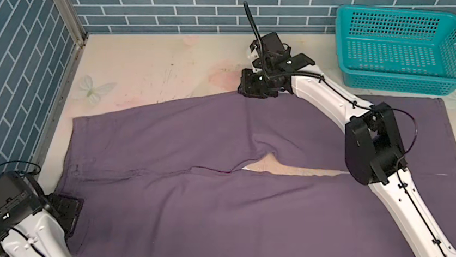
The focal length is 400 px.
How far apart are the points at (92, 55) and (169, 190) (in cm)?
51.4
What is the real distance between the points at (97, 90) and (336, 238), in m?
0.721
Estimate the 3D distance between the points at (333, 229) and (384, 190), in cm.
21.4
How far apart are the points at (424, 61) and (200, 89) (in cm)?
65.5
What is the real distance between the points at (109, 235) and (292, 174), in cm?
42.0
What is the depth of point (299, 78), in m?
0.813
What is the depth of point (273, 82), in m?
0.855
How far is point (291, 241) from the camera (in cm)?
84.7
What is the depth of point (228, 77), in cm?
114.5
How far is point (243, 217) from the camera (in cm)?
88.1
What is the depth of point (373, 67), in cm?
116.1
